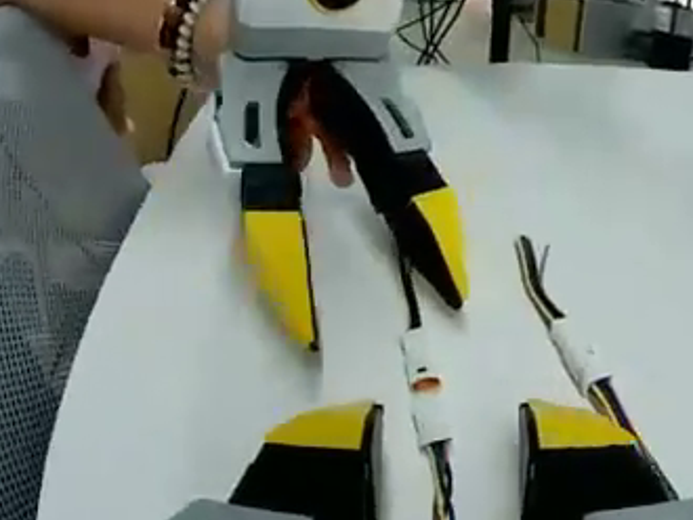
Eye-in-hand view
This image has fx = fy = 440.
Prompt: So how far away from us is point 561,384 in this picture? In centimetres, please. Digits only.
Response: 14.4

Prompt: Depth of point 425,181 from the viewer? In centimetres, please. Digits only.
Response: 18.4

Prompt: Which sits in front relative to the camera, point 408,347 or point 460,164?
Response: point 408,347

